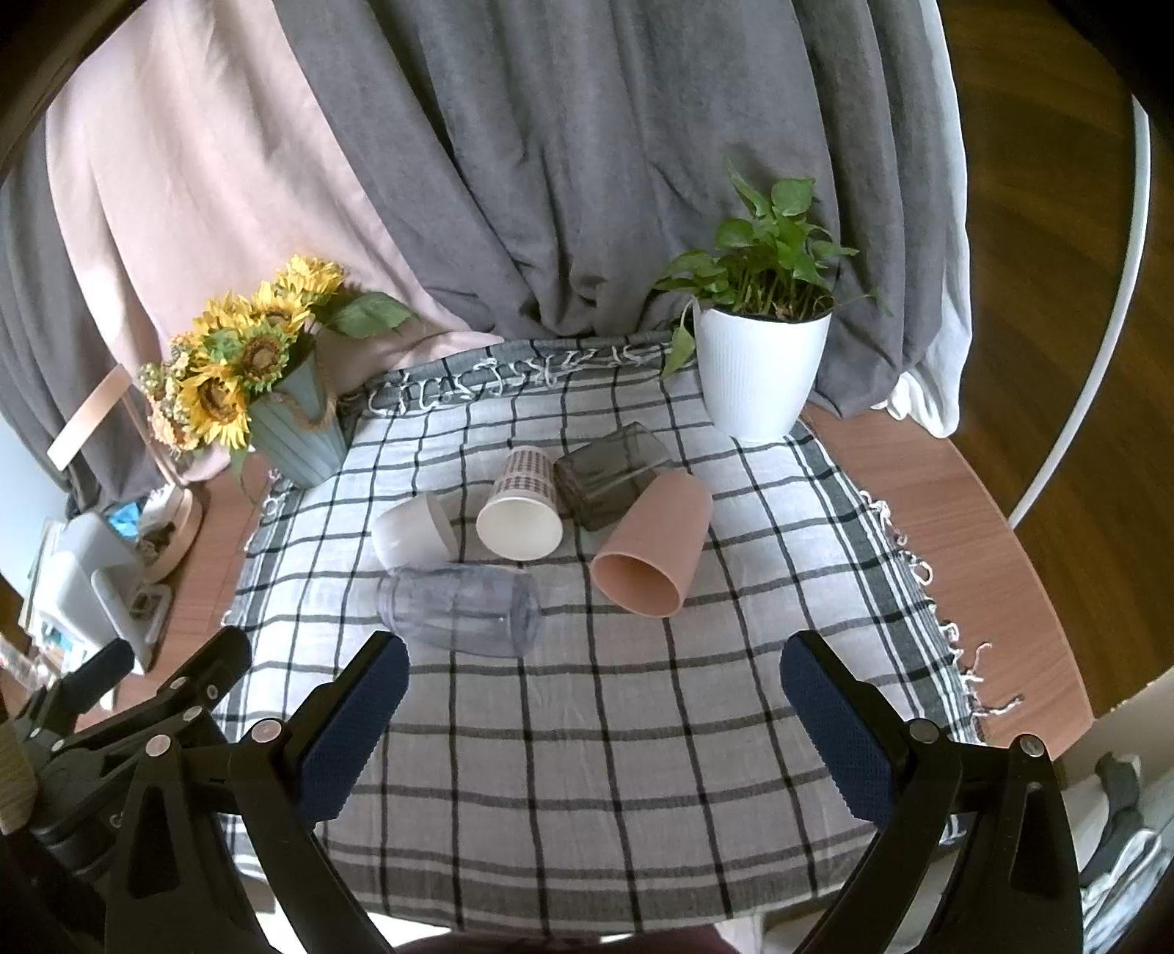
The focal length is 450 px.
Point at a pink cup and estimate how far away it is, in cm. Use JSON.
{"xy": [654, 544], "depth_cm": 31.8}
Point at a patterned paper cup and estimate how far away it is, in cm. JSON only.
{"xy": [523, 507], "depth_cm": 36.5}
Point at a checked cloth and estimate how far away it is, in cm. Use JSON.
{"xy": [588, 749], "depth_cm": 28.8}
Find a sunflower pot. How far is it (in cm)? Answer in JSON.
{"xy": [298, 434], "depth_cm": 45.4}
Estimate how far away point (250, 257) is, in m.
0.400
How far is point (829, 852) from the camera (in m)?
0.207
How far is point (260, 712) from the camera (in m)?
0.314
